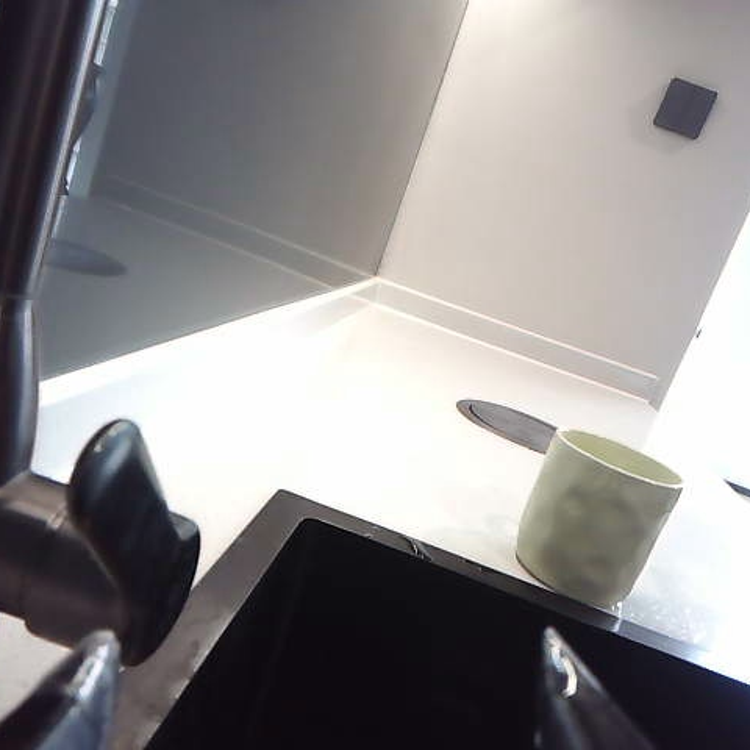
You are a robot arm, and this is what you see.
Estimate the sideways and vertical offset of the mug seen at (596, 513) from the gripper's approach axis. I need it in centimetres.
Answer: right by 13.6 cm and down by 21.8 cm
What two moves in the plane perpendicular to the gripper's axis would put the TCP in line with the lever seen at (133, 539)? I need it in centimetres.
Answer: left by 4.8 cm and down by 2.7 cm
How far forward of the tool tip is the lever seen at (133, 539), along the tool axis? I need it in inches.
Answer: 2.1 in
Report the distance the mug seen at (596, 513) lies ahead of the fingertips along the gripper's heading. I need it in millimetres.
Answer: 293 mm
